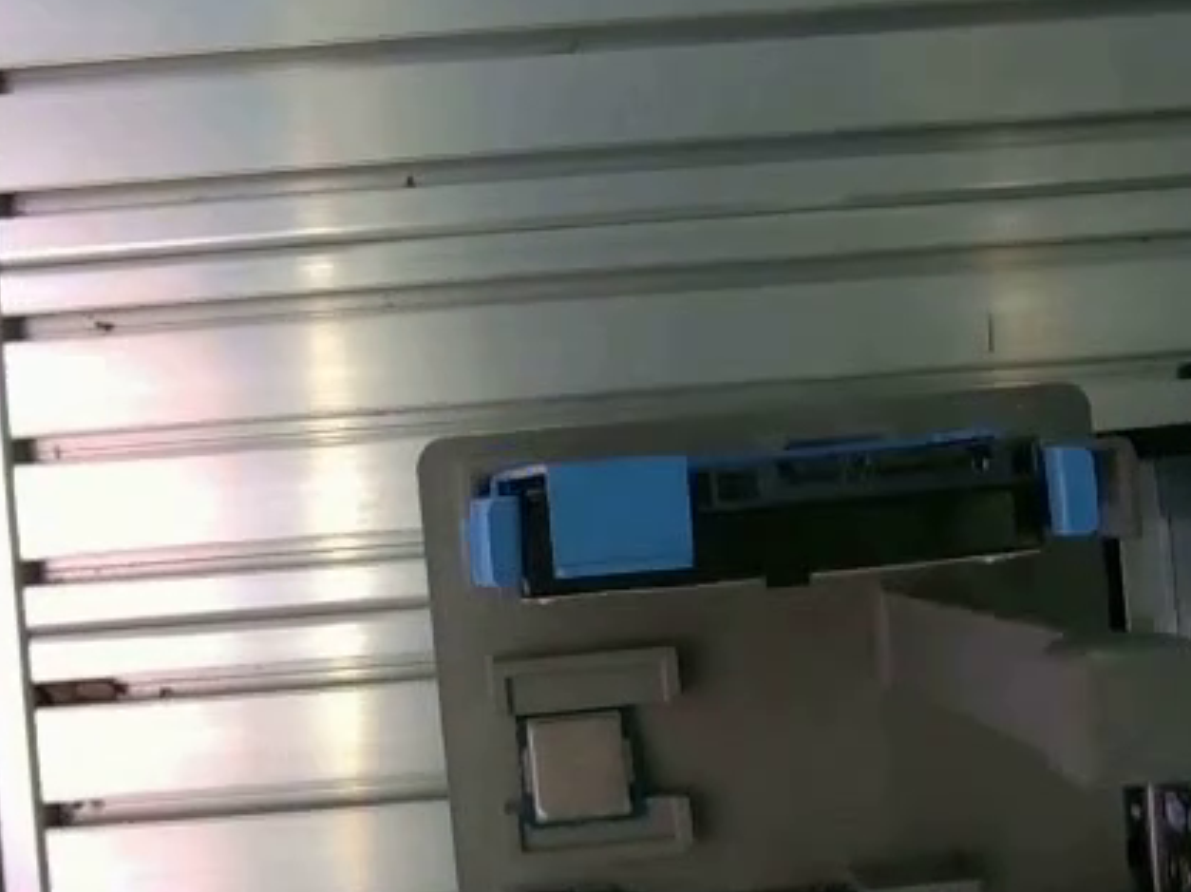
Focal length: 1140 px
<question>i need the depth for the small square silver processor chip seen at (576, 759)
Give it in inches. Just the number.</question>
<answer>13.9</answer>
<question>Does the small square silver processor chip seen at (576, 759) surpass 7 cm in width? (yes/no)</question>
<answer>No</answer>
